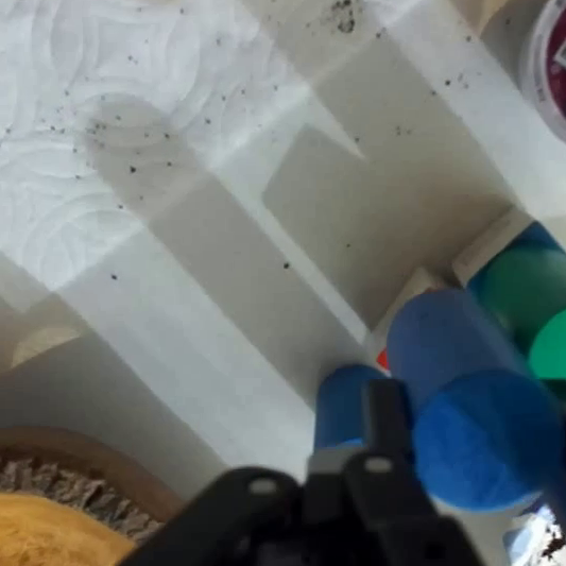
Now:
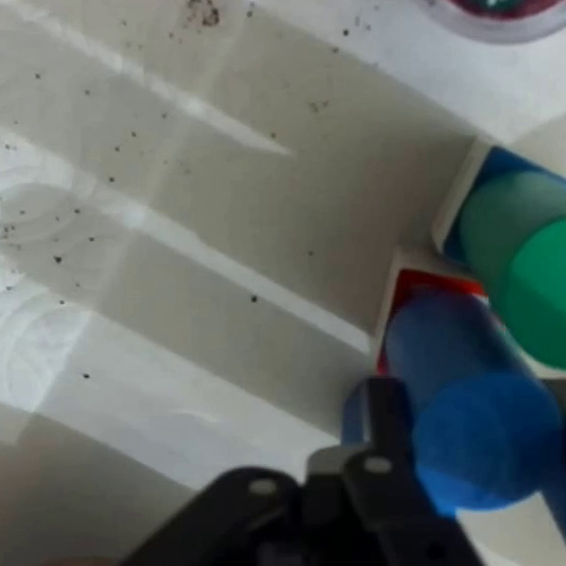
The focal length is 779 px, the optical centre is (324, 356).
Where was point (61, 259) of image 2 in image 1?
[135, 170]
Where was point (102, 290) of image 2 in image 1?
[160, 210]
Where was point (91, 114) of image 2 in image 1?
[214, 61]
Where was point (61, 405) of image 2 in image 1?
[80, 294]
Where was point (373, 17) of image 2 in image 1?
[473, 80]
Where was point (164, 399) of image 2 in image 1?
[174, 321]
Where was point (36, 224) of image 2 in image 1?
[126, 132]
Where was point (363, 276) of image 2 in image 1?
[382, 280]
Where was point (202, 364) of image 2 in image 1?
[219, 303]
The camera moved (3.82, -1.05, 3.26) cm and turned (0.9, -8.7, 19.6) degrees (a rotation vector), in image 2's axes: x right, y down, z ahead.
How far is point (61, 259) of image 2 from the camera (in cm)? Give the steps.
Match in image 1: (135, 170)
Lens distortion: small
With the camera's turn undone = (135, 170) rotated by (-0.9, 8.7, -19.6) degrees = (208, 240)
Shift in x = 208 - 61 = 147 px
Pixels from centre = 208 - 324 = -116 px
Depth = (focal length · move right - pixels from centre · move ahead) / shift = (779 · 3.82 - (-116) · 3.26) / 147 = (2975.78 - (-378.16)) / 147 = 3353.94 / 147 = 22.8 cm
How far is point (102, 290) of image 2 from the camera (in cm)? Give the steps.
Match in image 1: (160, 210)
Lens distortion: small
With the camera's turn undone = (160, 210) rotated by (-0.9, 8.7, -19.6) degrees = (243, 268)
Shift in x = 243 - 102 = 141 px
Pixels from centre = 243 - 324 = -81 px
Depth = (focal length · move right - pixels from centre · move ahead) / shift = (779 · 3.82 - (-81) · 3.26) / 141 = (2975.78 - (-264.06)) / 141 = 3239.84 / 141 = 23.0 cm
